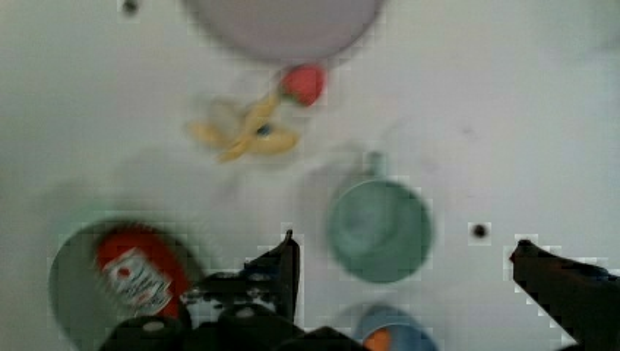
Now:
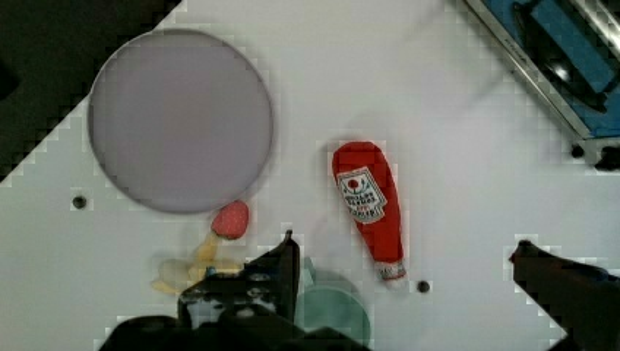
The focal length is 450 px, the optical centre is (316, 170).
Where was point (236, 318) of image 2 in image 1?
on the gripper
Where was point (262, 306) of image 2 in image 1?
on the gripper
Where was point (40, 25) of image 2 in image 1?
out of view
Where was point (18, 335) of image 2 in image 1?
out of view
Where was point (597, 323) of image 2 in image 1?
on the gripper
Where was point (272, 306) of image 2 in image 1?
on the gripper
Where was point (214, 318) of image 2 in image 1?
on the gripper
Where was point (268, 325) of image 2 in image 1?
on the gripper
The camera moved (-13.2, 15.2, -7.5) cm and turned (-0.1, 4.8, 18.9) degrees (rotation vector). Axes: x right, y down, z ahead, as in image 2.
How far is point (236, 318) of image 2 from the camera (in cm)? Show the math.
Match in image 1: it moves with the camera, so can't triangulate
Estimated depth ~ 9.9 cm
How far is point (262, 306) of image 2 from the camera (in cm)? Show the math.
Match in image 1: it moves with the camera, so can't triangulate
Estimated depth ~ 10.4 cm
